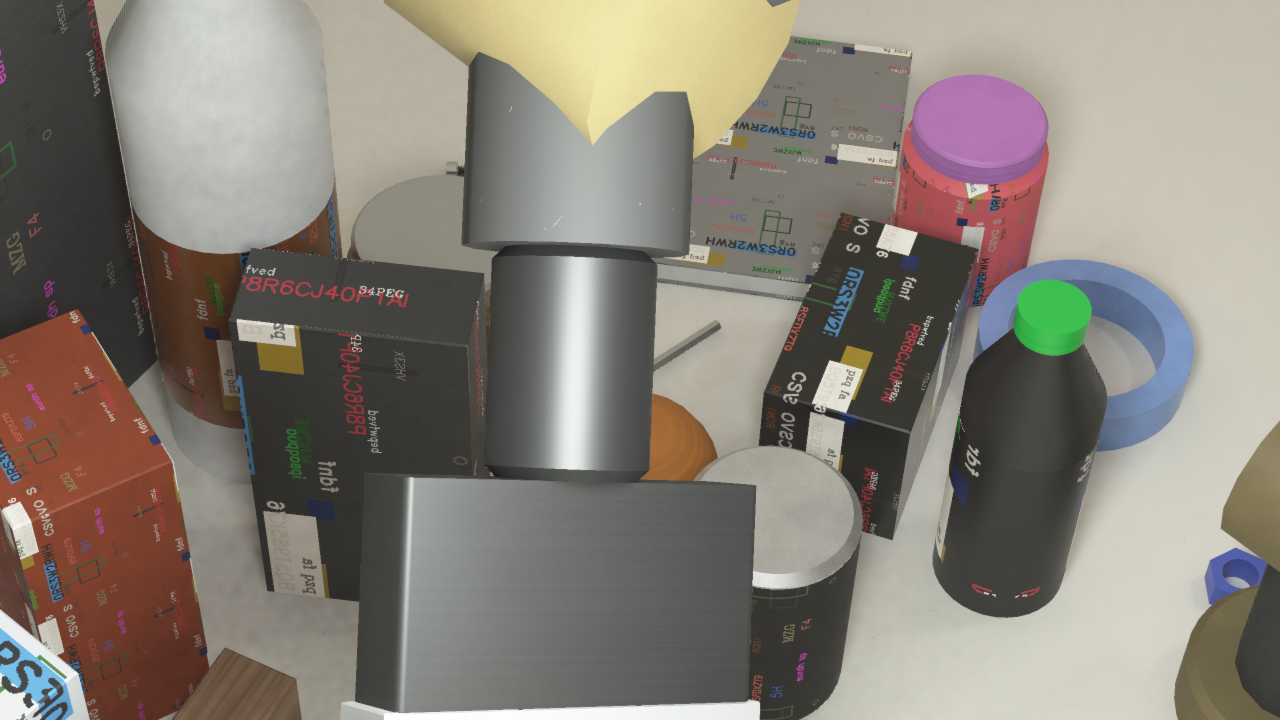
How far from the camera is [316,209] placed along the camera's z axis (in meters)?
1.070

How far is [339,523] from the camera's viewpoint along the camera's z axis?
108.9 cm

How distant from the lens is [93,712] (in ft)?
3.471

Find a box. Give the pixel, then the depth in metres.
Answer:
[350,398], 1.024 metres

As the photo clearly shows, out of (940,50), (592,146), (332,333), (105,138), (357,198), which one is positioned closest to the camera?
(592,146)

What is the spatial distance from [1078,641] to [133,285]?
463mm

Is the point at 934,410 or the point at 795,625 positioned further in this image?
the point at 934,410

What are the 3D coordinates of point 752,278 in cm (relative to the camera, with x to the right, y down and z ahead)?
(5.6, -4.1, 125.6)

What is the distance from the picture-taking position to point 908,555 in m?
1.157

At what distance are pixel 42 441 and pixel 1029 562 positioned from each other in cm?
42.5

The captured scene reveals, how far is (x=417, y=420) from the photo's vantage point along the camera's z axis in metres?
1.030

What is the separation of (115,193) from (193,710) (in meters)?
0.243

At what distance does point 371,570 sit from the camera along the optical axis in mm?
611

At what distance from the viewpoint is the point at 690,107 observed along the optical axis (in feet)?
2.071

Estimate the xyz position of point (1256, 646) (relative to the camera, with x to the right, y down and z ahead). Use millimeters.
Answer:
(257, 119, 1050)

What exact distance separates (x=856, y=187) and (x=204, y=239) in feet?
1.252

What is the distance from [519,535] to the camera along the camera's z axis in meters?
0.614

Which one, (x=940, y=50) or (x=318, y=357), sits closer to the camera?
(x=318, y=357)
